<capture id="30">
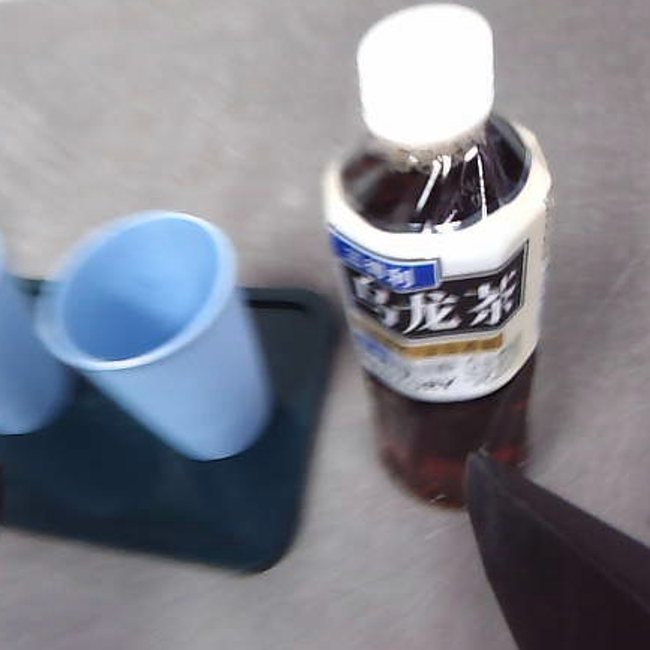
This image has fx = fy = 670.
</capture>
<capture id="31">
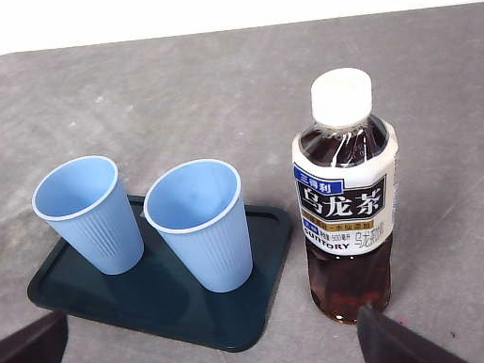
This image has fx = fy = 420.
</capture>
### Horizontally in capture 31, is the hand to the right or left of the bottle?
left

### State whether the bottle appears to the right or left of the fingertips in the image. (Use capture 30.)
right

